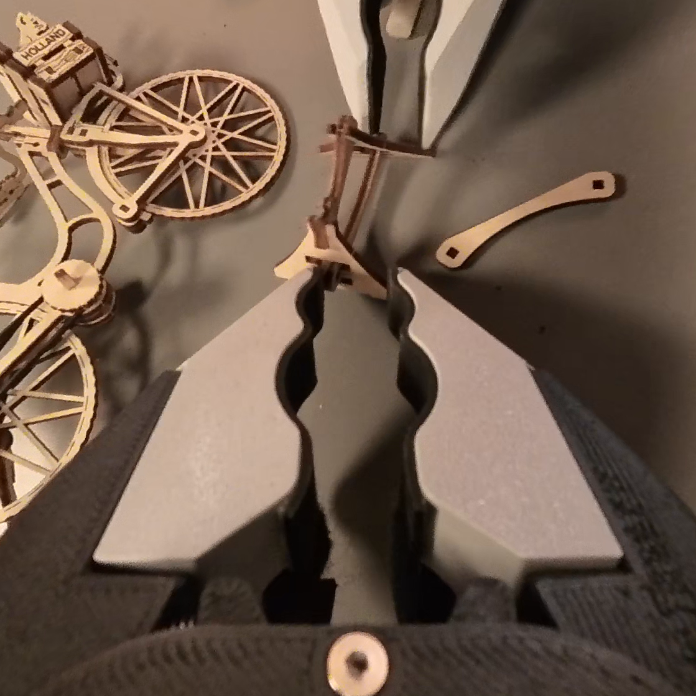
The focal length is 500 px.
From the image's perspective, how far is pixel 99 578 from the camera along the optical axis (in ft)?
0.210

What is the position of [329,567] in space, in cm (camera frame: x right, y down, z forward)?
(-0.4, 5.9, 13.9)

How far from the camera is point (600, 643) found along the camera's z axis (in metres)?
0.056

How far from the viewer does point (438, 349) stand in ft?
0.331

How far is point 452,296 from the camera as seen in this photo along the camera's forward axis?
0.495 ft

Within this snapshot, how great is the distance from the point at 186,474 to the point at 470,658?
45 mm

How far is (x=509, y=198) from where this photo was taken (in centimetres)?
15.5

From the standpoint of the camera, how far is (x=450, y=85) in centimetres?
14.3

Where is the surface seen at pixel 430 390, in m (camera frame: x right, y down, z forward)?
(0.016, 0.008, 0.098)

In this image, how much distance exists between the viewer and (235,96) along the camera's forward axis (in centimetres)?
18.6

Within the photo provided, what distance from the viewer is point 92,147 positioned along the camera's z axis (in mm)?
176

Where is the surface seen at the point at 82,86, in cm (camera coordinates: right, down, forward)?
(-9.5, -9.5, 18.0)

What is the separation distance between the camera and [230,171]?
18.4cm
